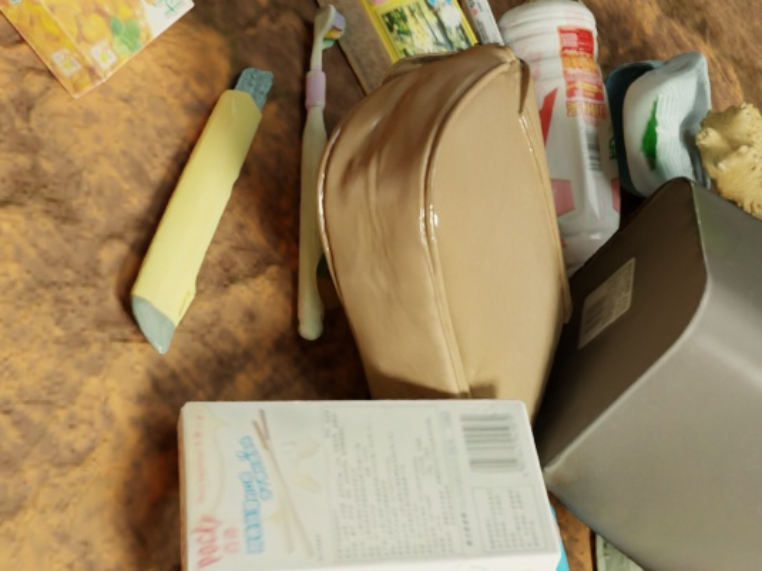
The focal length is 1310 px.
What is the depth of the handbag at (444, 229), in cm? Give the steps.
Edges: (461, 50), (530, 416)
Real span ≈ 18.7 cm
Span in pixels = √((530 − 461)² + (416 − 50)²) = 372 px
Depth = focal length × real span ÷ span in pixels = 1310 × 18.7 ÷ 372 = 65.9 cm
